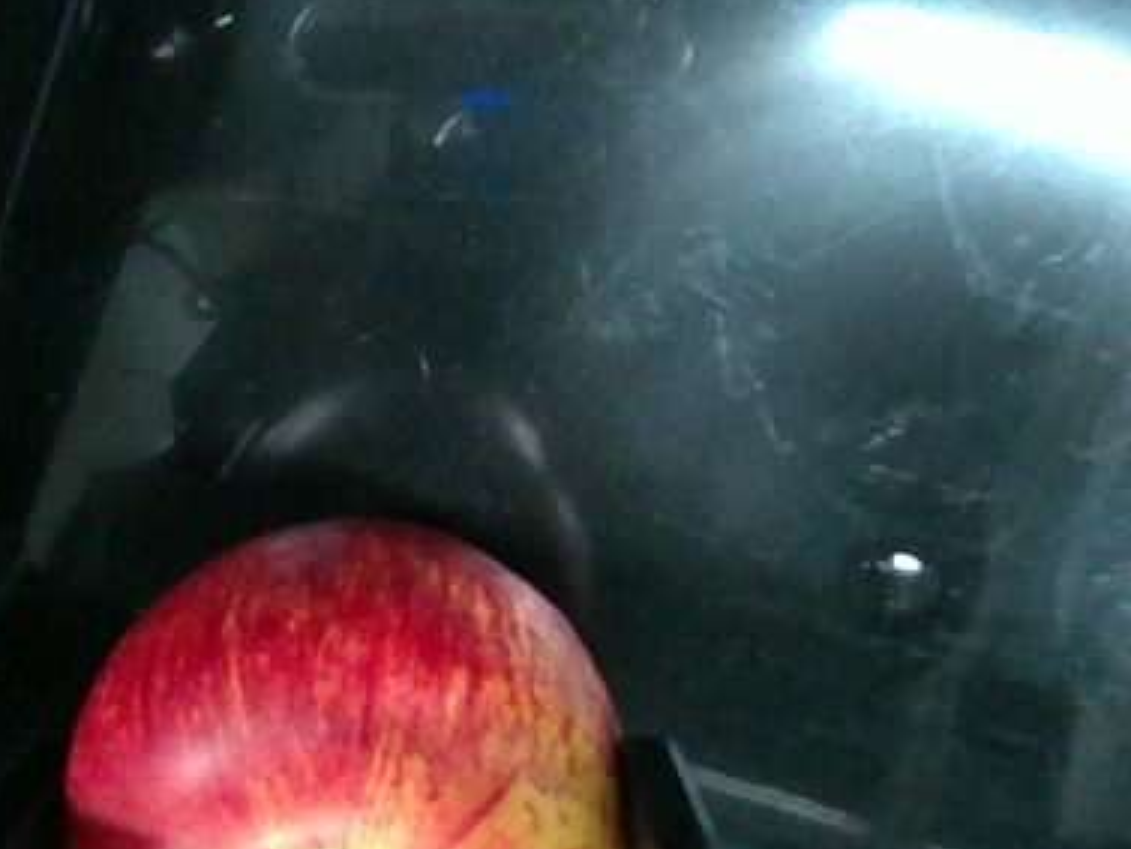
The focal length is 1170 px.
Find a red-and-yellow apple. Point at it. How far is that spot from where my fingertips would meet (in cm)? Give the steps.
Where the fingertips would meet: at (350, 821), depth ≈ 16.4 cm
Red-and-yellow apple: at (346, 835), depth ≈ 12.8 cm
Ahead = object depth - fingertip depth = 12.8 - 16.4 = -3.6 cm
Right of the fingertips ≈ 0.2 cm
Down from the fingertips ≈ -1.2 cm
Straight-line distance = √(ahead² + right² + down²) = √((-3.6)² + 0.2² + (-1.2)²) = 3.8 cm
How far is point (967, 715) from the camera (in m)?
0.180
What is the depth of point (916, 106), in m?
0.157
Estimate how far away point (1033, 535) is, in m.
0.171
